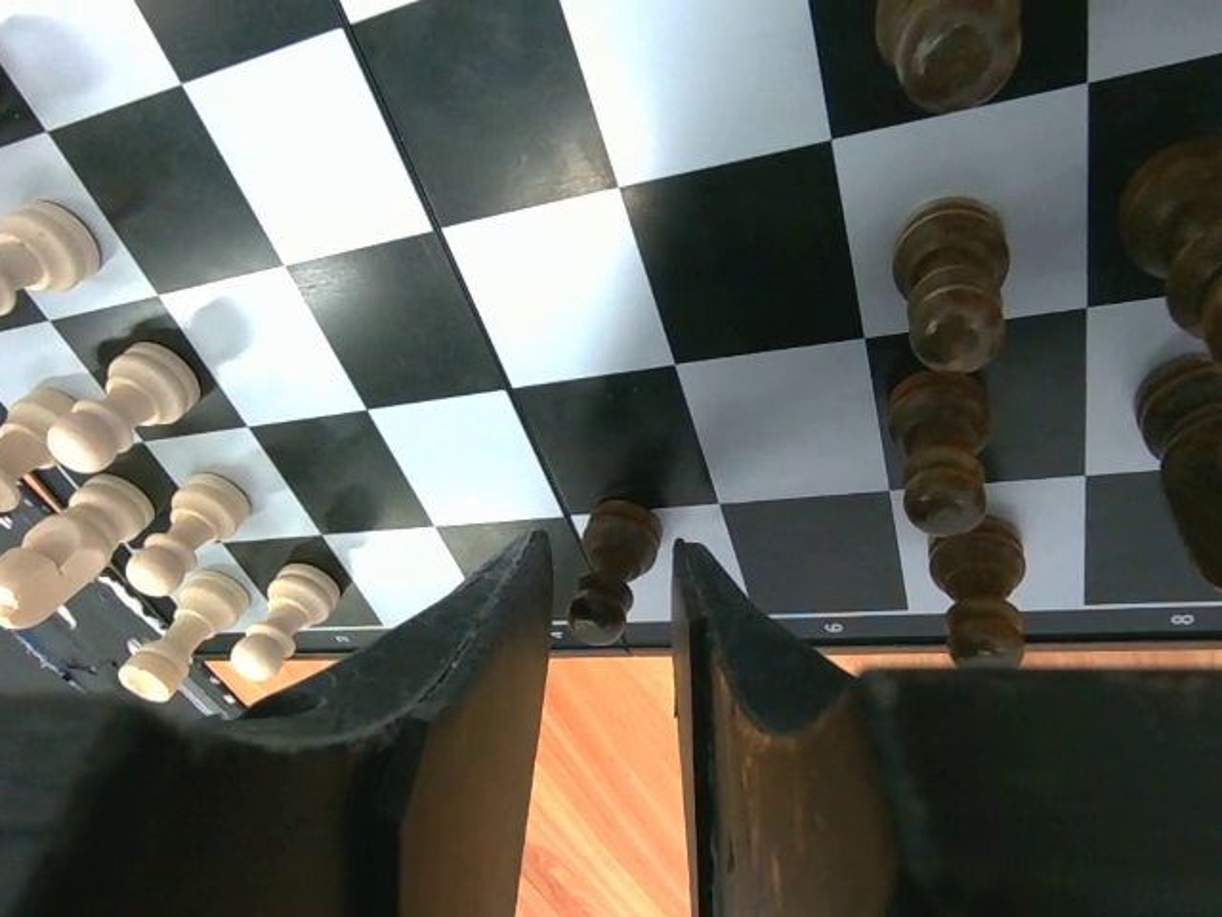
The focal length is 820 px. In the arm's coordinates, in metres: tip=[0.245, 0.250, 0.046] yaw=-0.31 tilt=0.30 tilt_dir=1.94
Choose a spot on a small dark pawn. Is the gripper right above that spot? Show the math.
Small dark pawn: pixel (623, 526)
Where the gripper would land: (621, 515)
Error right in the image ≈ 0.001 m
Error up in the image ≈ -0.002 m
Image right, in the arm's axes = (cos(yaw), sin(yaw)) = (cos(-0.31), sin(-0.31)) = (0.952, -0.305)
Image up, in the arm's axes = (-sin(yaw), cos(yaw)) = (0.305, 0.952)
Move = error right · image right + error up · image up = 0.001 · (0.952, -0.305) + (-0.002) · (0.305, 0.952) = (0.000, -0.002) m
Target = tip + move = (0.245, 0.250) + (0.000, -0.002) = (0.245, 0.248) m
Distance to move = √(0.000² + (-0.002)²) = 0.002 m
Lined up (within 0.02 m)? 0.002 < 0.02, so yes
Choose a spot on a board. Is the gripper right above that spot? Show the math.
Board: pixel (495, 230)
Where the gripper would land: (621, 515)
Error right in the image ≈ -0.021 m
Error up in the image ≈ 0.054 m
Image right, in the arm's axes = (cos(yaw), sin(yaw)) = (cos(-0.31), sin(-0.31)) = (0.952, -0.305)
Image up, in the arm's axes = (-sin(yaw), cos(yaw)) = (0.305, 0.952)
Move = error right · image right + error up · image up = -0.021 · (0.952, -0.305) + 0.054 · (0.305, 0.952) = (-0.004, 0.058) m
Target = tip + move = (0.245, 0.250) + (-0.004, 0.058) = (0.241, 0.308) m
Distance to move = √((-0.004)² + 0.058²) = 0.058 m
Lined up (within 0.02 m)? 0.058 ≥ 0.02, so no
